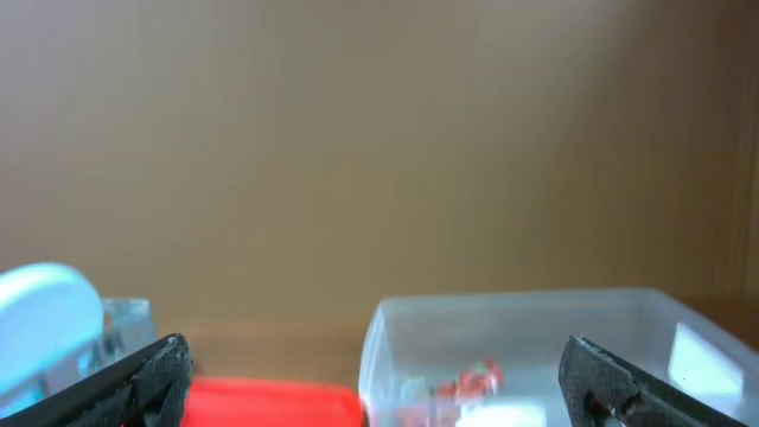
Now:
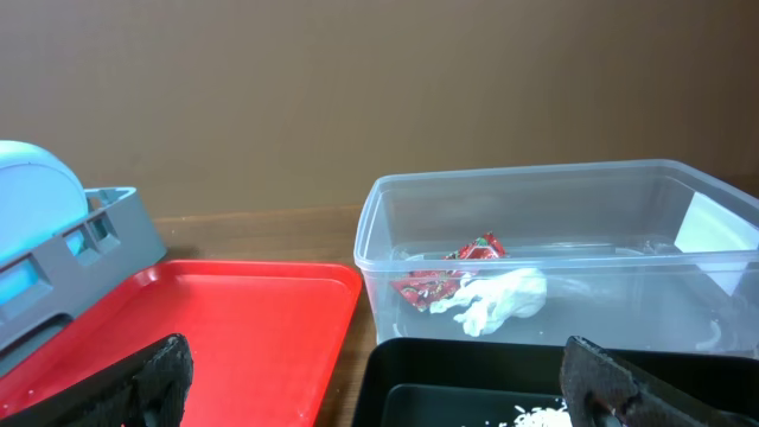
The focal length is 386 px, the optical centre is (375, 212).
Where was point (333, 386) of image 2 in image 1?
out of view
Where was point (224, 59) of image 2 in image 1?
[244, 184]
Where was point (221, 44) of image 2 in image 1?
[242, 171]
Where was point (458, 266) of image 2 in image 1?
[458, 402]
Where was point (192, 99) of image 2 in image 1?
[211, 217]
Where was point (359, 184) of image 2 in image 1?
[362, 298]
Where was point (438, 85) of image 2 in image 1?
[436, 210]
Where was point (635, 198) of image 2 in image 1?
[624, 325]
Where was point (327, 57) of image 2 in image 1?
[336, 184]
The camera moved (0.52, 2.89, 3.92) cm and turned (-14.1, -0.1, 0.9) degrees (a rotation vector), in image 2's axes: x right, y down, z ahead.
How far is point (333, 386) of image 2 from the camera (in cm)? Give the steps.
In image 1: out of view, so can't triangulate
Depth by eye ~ 31.5 cm
